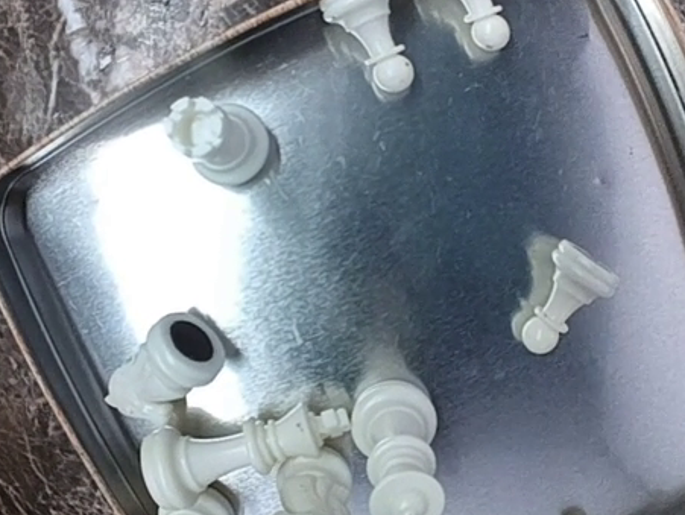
Estimate the camera's range to the fallen knight at (324, 503).
=> 9.9 centimetres.
Please report the distance between the lens and the spot at pixel (192, 64).
=> 10.3 centimetres.
which one is more distant the spot at pixel (199, 102) or the spot at pixel (286, 192)
=> The spot at pixel (286, 192).
Let me know whether the spot at pixel (506, 268) is farther from the camera than 7 centimetres. True or false?
=> True.
Tell me the distance between the camera and the spot at pixel (20, 467).
=> 12.1 centimetres.
Camera distance of the spot at pixel (391, 389)?
=> 11.2 centimetres.
What's the depth to the spot at pixel (64, 252)?
=> 11.3 centimetres.
